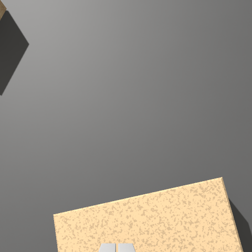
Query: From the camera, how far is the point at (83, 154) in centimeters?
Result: 20.4 cm
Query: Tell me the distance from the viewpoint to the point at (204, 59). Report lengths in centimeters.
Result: 21.1 cm
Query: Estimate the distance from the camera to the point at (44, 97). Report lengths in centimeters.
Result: 21.8 cm
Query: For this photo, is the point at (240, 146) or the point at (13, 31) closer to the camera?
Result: The point at (240, 146)
